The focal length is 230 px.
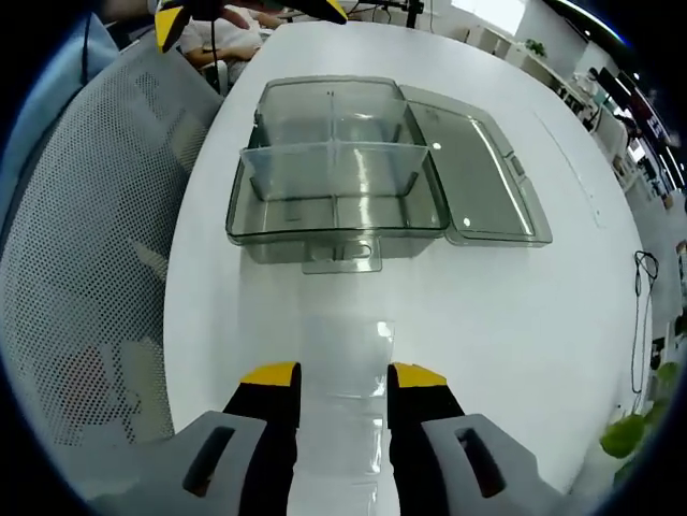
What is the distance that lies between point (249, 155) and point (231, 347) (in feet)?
0.390

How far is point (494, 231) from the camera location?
0.132 m

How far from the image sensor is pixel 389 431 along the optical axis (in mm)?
114

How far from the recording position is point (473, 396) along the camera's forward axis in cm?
12.1

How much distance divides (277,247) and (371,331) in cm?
7.5

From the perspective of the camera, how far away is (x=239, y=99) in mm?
210

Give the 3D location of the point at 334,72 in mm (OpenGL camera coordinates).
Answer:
(-14, 264, -233)

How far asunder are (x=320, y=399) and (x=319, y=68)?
0.384 m

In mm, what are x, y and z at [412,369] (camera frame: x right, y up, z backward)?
(32, -49, -94)

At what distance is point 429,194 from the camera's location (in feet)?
0.416

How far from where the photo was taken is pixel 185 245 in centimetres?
14.7

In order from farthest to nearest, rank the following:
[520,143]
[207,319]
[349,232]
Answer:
[520,143], [207,319], [349,232]

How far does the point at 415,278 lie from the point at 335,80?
181mm

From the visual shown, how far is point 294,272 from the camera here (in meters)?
0.144

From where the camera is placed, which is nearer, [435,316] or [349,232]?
[349,232]

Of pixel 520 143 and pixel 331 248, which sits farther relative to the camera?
pixel 520 143

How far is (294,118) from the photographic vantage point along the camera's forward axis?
190mm

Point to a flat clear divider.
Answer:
(340,343)
